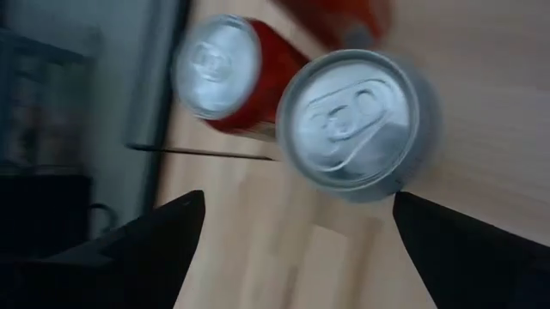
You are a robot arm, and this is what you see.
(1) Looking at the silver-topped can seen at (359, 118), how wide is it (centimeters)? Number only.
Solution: 5.5
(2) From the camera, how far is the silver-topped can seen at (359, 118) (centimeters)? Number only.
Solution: 9.1
